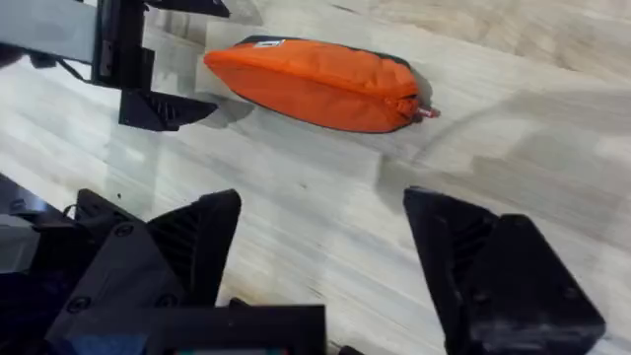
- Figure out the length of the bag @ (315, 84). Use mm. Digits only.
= 220
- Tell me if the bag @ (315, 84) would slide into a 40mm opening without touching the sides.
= no
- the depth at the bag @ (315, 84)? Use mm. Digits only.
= 337
